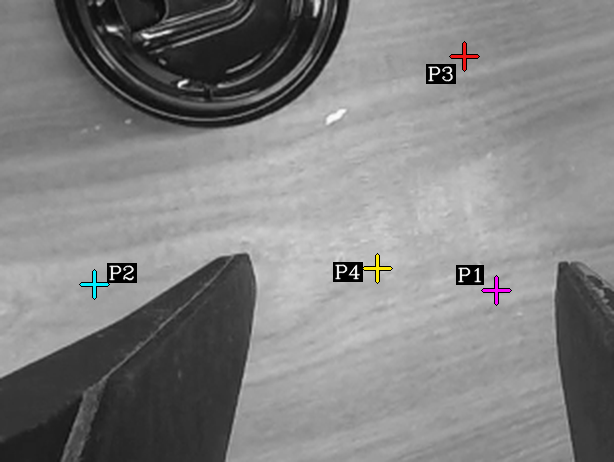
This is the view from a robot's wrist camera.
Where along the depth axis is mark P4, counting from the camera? 12.2 inches
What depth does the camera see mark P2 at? 11.3 inches
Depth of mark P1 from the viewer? 12.8 inches
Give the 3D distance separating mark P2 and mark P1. 6.2 inches
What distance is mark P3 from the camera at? 11.8 inches
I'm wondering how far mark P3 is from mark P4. 3.6 inches
